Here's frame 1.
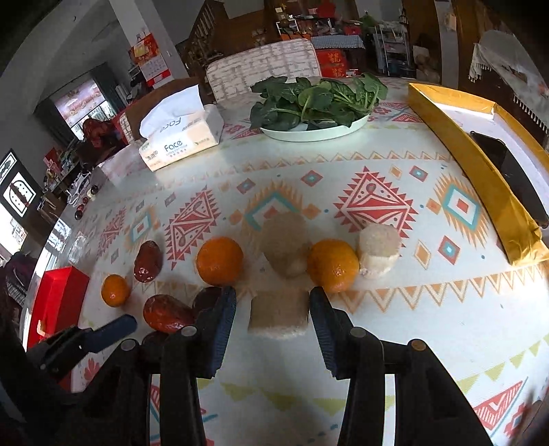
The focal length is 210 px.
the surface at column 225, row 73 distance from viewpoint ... 23 inches
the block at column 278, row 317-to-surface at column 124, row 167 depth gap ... 13 inches
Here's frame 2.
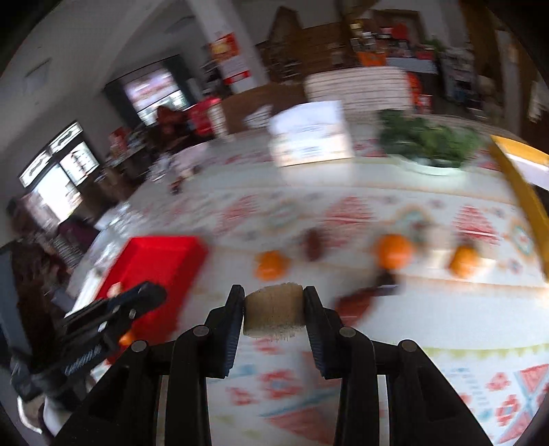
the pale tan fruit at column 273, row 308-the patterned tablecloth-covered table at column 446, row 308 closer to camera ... The pale tan fruit
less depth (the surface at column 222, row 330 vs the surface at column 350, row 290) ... The surface at column 222, row 330
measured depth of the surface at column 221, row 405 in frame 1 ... 4 inches
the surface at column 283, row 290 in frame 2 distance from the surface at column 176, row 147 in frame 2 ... 138 inches
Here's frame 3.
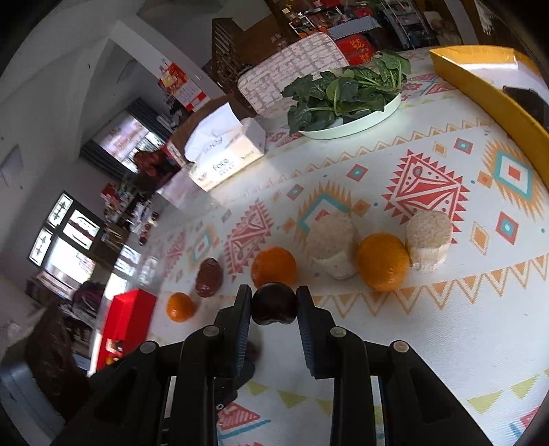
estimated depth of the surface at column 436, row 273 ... 4 inches
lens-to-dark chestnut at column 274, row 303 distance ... 4 inches
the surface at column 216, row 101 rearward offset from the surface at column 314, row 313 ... 24 inches
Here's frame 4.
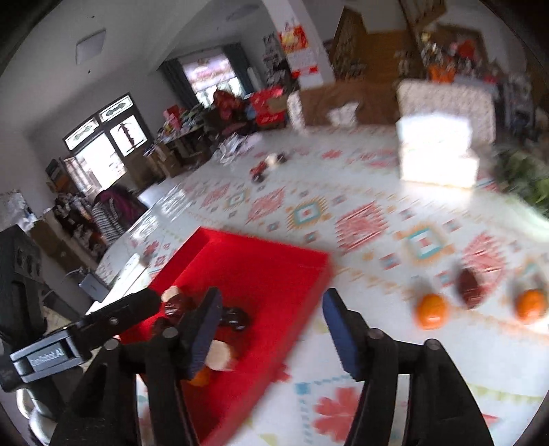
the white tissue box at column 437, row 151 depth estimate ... 9 inches
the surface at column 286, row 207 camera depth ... 14 inches
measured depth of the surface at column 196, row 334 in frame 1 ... 3 inches
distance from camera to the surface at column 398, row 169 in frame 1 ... 7 inches
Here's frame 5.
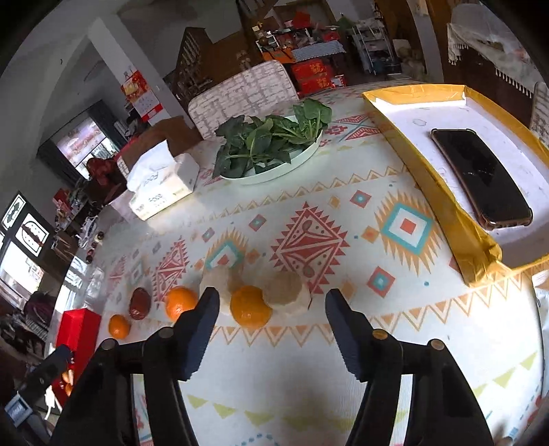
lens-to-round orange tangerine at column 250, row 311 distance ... 5 inches
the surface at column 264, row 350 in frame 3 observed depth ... 5 inches
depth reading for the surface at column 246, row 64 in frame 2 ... 71 inches
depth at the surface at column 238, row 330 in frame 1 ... 5 inches
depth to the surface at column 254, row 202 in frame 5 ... 10 inches
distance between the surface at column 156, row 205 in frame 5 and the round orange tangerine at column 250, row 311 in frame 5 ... 12 inches
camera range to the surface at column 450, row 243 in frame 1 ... 5 inches
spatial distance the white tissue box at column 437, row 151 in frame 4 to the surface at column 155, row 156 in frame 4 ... 186 inches
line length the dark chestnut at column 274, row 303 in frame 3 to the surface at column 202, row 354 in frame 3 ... 2 inches
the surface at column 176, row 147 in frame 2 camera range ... 115 inches
